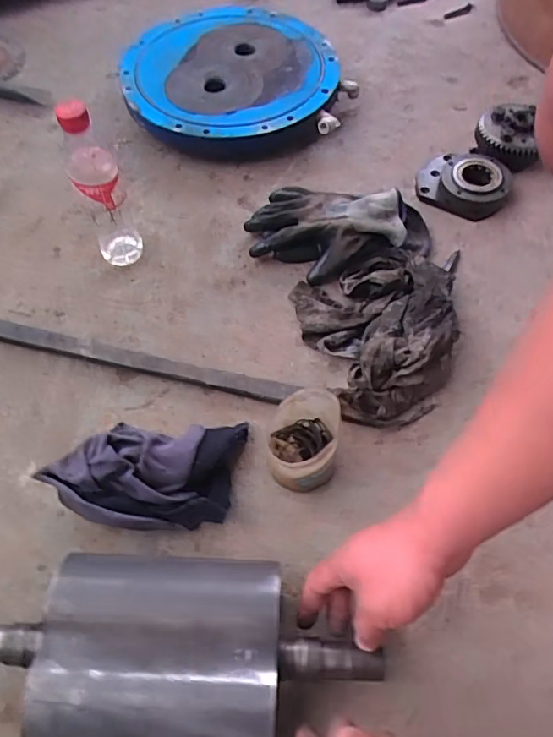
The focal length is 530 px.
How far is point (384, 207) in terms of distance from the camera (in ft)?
2.366

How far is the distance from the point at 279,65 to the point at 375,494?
0.765m

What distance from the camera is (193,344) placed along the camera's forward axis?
0.675m

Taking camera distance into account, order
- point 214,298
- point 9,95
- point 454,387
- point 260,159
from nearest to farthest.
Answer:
1. point 454,387
2. point 214,298
3. point 260,159
4. point 9,95

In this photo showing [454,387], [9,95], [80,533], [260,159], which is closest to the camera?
[80,533]

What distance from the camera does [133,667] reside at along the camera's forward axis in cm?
43.1

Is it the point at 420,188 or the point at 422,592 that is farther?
the point at 420,188

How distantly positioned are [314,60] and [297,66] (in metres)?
0.031

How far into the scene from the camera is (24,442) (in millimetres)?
616

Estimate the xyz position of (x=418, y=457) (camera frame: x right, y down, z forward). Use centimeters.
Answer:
(16.0, 10.1, 59.4)

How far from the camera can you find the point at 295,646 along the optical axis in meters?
0.456

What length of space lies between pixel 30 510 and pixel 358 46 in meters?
1.028

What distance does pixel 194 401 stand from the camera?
0.636m

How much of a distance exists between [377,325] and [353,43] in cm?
72.9

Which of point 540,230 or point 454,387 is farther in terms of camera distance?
point 540,230

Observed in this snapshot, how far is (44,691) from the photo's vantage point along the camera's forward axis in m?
0.421

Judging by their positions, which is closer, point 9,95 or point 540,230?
point 540,230

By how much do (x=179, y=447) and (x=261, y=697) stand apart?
0.240 meters

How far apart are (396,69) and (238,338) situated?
2.193 feet

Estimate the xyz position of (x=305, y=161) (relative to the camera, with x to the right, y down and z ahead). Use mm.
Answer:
(48, -341, 865)

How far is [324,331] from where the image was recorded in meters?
0.668

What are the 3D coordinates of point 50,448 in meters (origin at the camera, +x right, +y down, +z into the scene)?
(-0.262, 0.093, 0.611)

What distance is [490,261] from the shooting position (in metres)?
0.733
